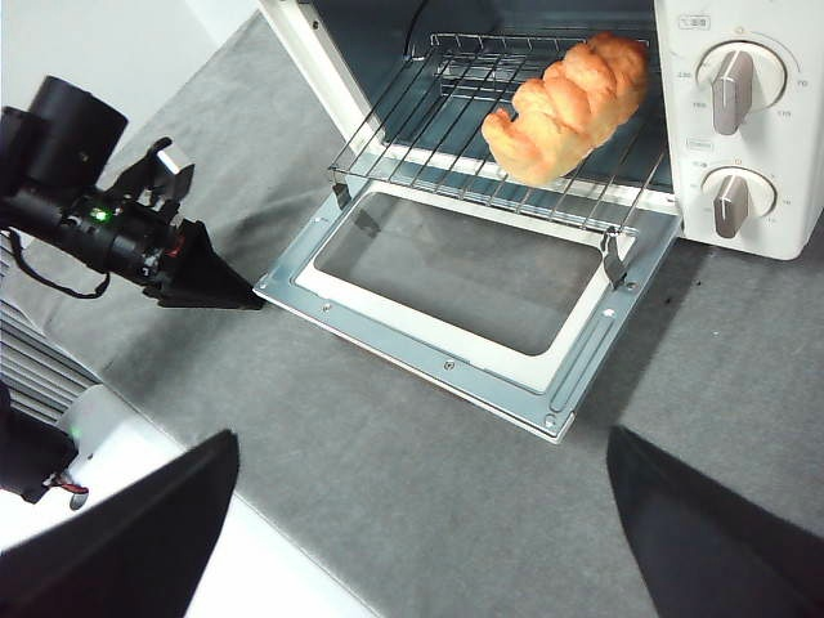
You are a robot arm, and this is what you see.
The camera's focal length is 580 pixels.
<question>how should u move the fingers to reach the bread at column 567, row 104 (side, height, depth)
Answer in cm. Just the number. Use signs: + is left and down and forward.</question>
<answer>-8.4, -5.9, +25.4</answer>
